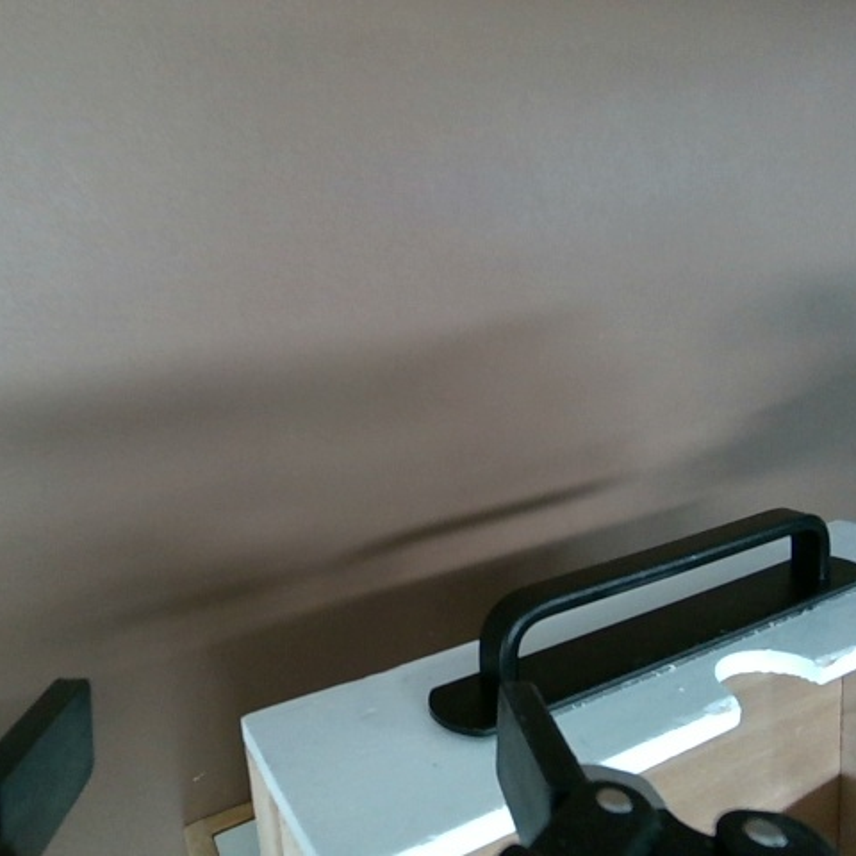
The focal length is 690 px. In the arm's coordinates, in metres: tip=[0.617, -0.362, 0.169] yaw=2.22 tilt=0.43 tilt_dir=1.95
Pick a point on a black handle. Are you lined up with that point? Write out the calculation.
Black handle: pixel (657, 607)
Where the gripper would land: (166, 505)
Offset right in the image ≈ 0.161 m
Offset up in the image ≈ -0.027 m
Image right, in the arm's axes = (cos(yaw), sin(yaw)) = (cos(2.22), sin(2.22)) = (-0.605, 0.797)
Image up, in the arm's axes = (-sin(yaw), cos(yaw)) = (-0.797, -0.605)
Move = offset right × image right + offset up × image up = 0.161 × (-0.605, 0.797) + (-0.027) × (-0.797, -0.605) = (-0.076, 0.145) m
New position = tip + move = (0.617, -0.362) + (-0.076, 0.145) = (0.541, -0.217) m
Distance to move = √((-0.076)² + 0.145²) = 0.164 m
Lined up (within 0.02 m)? 0.164 ≥ 0.02, so no
